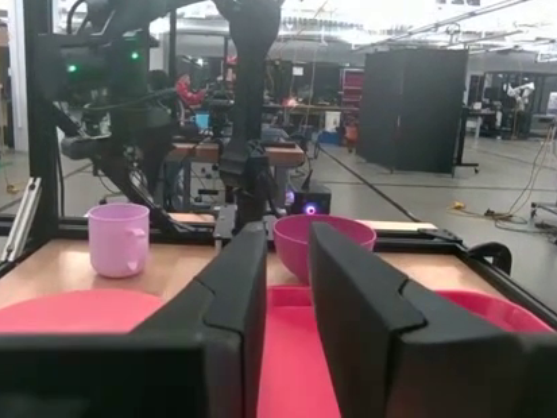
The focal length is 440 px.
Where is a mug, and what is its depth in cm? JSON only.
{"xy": [119, 242], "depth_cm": 61.7}
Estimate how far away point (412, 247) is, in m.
0.789
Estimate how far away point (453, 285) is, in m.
0.656
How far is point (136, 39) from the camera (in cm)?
55.3
